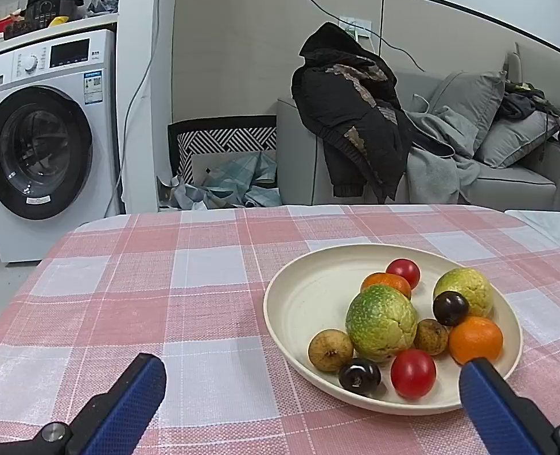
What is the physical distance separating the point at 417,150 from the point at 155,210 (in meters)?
0.928

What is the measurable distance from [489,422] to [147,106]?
1216 mm

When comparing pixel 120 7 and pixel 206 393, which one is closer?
pixel 206 393

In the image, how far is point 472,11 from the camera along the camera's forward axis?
5.064ft

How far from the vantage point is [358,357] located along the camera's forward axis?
0.195 m

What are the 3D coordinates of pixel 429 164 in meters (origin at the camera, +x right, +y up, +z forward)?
(0.483, 0.213, 1.068)

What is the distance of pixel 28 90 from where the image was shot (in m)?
0.893

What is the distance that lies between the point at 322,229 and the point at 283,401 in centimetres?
25.8

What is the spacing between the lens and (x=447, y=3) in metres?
1.521

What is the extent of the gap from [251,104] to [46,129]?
962 mm

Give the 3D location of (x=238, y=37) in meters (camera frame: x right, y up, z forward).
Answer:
(-0.210, 0.904, 1.501)

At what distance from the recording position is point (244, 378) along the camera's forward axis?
0.210m

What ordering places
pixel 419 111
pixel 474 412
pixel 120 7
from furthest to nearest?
pixel 419 111 → pixel 120 7 → pixel 474 412

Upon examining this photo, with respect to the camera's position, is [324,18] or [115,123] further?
[324,18]

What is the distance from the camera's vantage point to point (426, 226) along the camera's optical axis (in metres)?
0.440

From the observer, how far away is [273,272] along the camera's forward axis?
0.331m

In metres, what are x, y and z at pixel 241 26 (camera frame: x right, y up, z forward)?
(-0.201, 0.955, 1.479)

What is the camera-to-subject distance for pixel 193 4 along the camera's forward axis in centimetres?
139.7

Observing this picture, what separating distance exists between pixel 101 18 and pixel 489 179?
4.880 feet

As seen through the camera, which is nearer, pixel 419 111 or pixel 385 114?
pixel 385 114

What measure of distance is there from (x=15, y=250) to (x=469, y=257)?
1493 mm

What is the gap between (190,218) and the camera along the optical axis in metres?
0.447

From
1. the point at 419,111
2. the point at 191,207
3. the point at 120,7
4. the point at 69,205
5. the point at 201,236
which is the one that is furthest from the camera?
the point at 419,111
